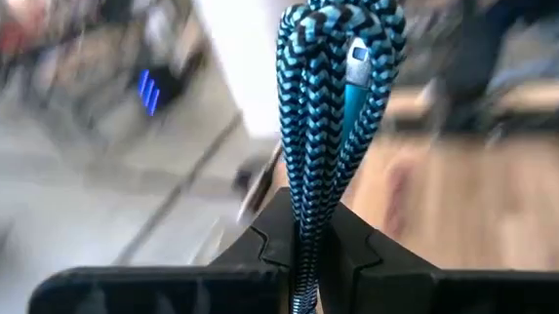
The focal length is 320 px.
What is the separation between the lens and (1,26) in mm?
2998

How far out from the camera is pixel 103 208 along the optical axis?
2395 mm

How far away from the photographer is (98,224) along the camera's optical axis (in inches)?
88.64

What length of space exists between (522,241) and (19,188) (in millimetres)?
3881

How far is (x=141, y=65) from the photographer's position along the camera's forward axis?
356.0 centimetres

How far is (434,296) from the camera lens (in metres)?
0.04

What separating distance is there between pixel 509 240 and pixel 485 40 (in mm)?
329

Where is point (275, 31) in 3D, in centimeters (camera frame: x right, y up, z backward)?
(-0.6, 17.8, -44.6)

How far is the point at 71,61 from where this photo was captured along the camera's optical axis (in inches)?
129.87

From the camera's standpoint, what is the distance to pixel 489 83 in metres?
0.58

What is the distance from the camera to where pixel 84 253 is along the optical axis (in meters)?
2.03

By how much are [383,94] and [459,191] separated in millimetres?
558

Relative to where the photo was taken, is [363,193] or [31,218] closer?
[363,193]

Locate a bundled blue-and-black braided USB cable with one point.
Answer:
(338, 83)

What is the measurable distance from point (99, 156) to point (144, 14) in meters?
1.63

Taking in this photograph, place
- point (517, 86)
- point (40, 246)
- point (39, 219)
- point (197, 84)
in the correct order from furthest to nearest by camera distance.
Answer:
point (197, 84)
point (39, 219)
point (40, 246)
point (517, 86)

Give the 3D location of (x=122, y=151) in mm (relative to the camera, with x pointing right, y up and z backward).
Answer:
(-1557, 54, -3104)

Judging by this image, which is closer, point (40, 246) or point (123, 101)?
point (40, 246)
